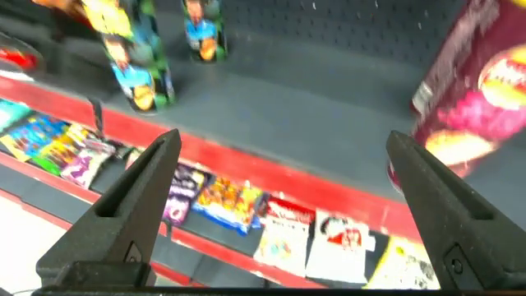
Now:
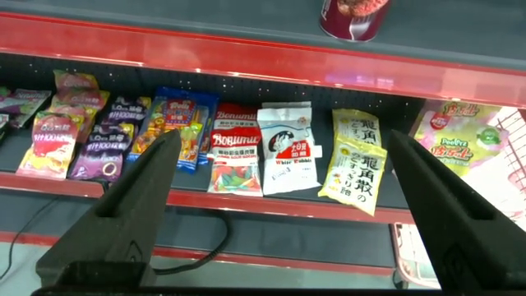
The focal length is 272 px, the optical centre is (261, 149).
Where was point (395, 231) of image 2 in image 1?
out of view
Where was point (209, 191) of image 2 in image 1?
[256, 256]
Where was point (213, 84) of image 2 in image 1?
hidden
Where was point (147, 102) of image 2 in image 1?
hidden
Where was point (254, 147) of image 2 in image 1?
[306, 226]
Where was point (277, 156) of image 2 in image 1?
[327, 240]
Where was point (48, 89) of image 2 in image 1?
hidden
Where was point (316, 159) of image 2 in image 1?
[367, 252]
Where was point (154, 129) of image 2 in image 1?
[220, 185]
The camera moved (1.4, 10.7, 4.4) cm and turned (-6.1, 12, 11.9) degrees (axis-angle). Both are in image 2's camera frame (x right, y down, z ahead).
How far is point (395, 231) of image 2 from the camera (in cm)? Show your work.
In image 1: out of view, so can't triangulate
Depth ≈ 101.9 cm
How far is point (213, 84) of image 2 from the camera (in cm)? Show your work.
In image 1: hidden, so can't triangulate
Depth ≈ 73.9 cm
